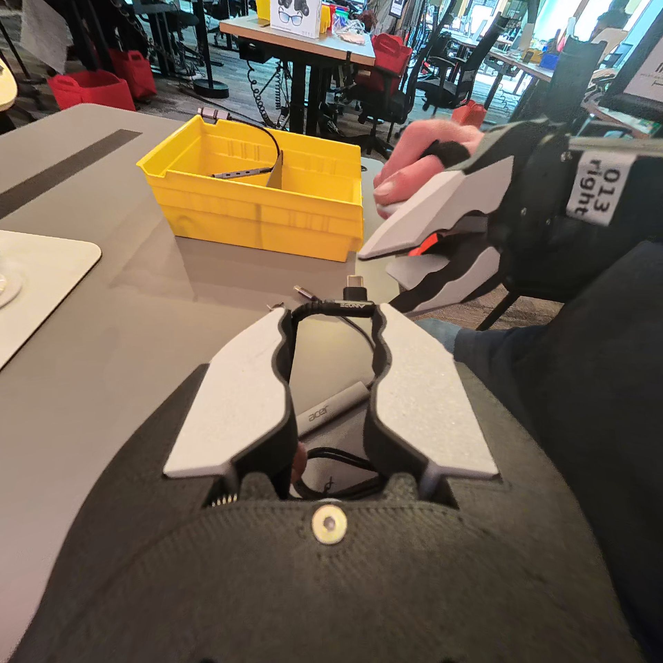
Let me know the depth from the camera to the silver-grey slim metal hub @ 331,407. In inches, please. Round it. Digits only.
11
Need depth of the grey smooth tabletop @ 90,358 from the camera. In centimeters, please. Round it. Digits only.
28
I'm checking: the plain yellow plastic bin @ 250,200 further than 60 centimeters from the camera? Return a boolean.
False
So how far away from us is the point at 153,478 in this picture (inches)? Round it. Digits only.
2
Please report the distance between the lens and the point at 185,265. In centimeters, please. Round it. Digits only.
39
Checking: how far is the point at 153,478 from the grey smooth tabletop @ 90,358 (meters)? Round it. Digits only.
0.30
